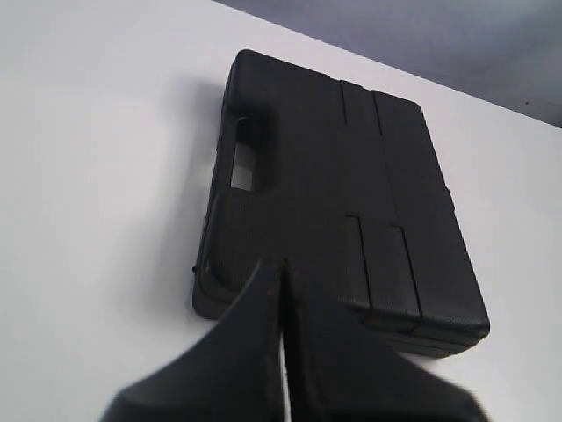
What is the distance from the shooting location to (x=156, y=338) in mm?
285

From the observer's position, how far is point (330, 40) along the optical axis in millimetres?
892

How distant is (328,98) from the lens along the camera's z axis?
17.17 inches

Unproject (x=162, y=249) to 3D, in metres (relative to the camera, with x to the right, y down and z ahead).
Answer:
(-0.088, 0.043, 0.326)

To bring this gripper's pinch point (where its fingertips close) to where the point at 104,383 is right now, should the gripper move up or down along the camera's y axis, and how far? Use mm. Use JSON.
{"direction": "down", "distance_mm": 82}

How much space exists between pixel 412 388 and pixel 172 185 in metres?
0.327

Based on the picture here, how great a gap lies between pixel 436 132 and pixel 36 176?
46.2 centimetres

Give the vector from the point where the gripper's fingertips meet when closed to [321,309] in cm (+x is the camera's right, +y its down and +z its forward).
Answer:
(0.7, -0.8, -3.2)

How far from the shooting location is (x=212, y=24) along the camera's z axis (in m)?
0.536

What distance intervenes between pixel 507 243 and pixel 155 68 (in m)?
0.418

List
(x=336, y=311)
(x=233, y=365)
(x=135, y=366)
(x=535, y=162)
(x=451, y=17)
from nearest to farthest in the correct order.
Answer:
(x=233, y=365), (x=336, y=311), (x=135, y=366), (x=535, y=162), (x=451, y=17)

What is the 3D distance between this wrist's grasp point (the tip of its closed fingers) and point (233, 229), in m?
0.177

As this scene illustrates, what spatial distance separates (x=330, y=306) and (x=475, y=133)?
58.5 centimetres

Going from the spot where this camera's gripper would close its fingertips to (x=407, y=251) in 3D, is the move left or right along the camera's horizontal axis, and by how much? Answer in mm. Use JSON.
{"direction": "right", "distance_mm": 98}

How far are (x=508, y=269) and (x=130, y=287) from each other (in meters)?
0.369

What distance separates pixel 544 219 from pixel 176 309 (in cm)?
45.6

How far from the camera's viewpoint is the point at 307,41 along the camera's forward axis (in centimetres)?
59.4

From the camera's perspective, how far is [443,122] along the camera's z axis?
0.588 metres

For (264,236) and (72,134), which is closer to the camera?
(264,236)

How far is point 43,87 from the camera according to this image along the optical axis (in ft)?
1.255

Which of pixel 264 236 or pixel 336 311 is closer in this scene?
pixel 336 311

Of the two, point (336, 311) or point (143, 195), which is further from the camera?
point (143, 195)

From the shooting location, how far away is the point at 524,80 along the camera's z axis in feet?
3.254

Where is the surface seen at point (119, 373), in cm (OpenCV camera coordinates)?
(-9.7, 11.0, 26.5)

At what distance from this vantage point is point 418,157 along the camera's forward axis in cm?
42.5

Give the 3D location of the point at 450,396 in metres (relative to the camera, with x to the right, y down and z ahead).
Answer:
(0.022, 0.026, 0.055)

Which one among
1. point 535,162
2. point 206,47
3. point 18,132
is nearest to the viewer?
point 18,132
